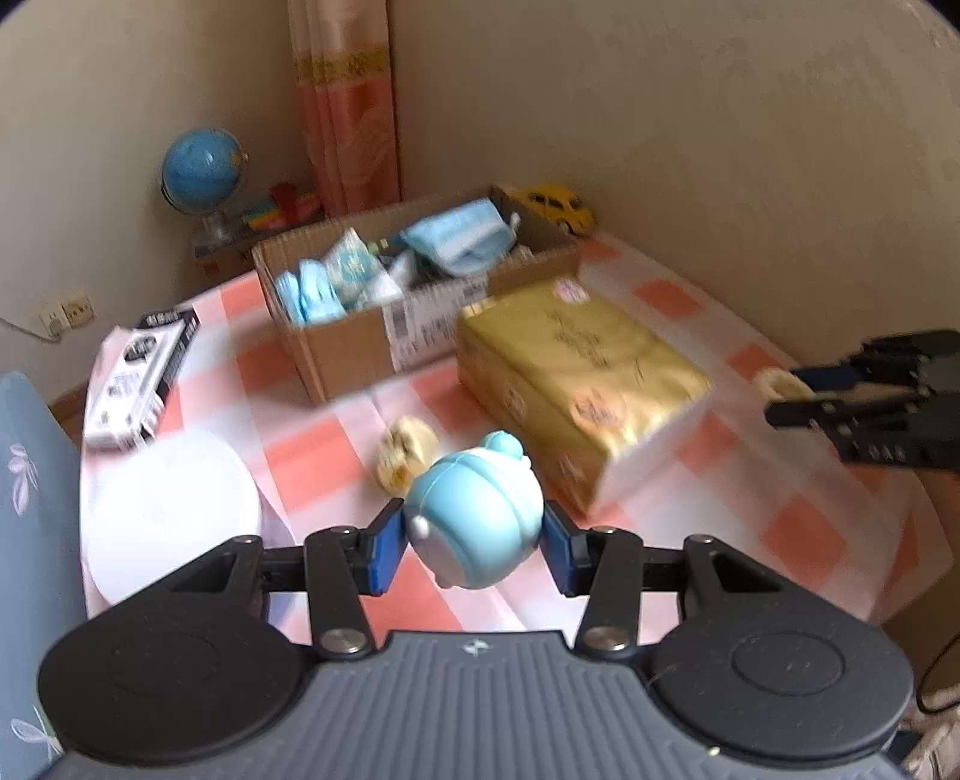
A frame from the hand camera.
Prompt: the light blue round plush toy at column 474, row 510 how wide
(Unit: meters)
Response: approx. 0.042 m

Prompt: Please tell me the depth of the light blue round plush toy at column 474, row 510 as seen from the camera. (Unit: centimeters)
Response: approx. 12.0 cm

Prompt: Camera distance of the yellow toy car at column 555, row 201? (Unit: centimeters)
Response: approx. 45.9 cm

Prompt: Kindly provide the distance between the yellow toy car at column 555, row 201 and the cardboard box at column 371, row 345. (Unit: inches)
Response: approx. 12.0 in

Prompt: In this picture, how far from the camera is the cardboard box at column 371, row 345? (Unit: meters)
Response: approx. 0.277 m

